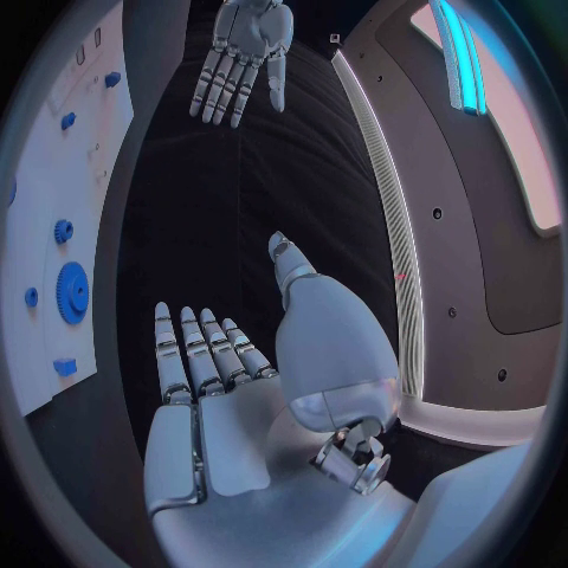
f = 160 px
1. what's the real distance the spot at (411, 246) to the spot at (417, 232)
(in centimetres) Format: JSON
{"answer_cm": 10.5}
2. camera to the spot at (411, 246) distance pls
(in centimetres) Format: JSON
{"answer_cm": 92.5}
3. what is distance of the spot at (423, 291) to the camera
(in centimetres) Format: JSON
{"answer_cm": 85.1}
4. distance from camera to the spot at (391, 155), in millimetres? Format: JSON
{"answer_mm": 1015}
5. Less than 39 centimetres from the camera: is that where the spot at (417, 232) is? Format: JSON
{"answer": false}
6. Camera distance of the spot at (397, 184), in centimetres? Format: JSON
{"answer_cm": 100.5}
